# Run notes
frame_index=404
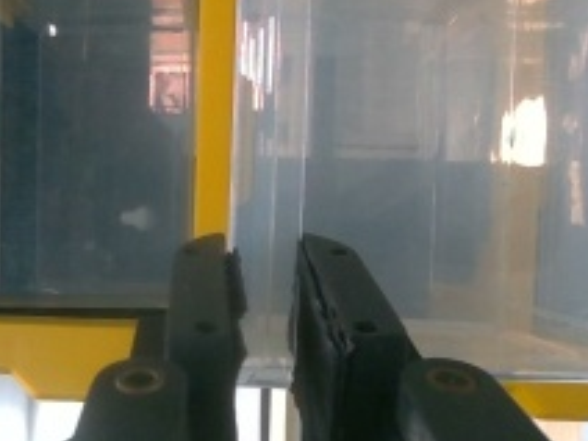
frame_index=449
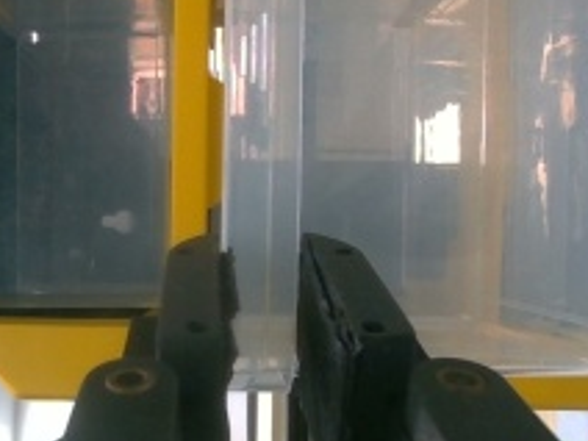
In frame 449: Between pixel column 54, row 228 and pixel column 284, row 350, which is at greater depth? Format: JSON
{"result": "pixel column 54, row 228"}

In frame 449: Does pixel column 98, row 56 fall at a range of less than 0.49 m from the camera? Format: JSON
{"result": true}

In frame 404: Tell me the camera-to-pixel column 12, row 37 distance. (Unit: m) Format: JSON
{"result_m": 0.193}

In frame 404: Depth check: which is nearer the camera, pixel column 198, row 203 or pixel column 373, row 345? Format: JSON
{"result": "pixel column 373, row 345"}

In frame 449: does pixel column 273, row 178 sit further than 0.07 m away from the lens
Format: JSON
{"result": true}

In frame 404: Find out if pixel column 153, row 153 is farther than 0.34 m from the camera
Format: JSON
{"result": false}

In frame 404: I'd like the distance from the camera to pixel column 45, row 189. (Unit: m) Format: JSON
{"result_m": 0.193}

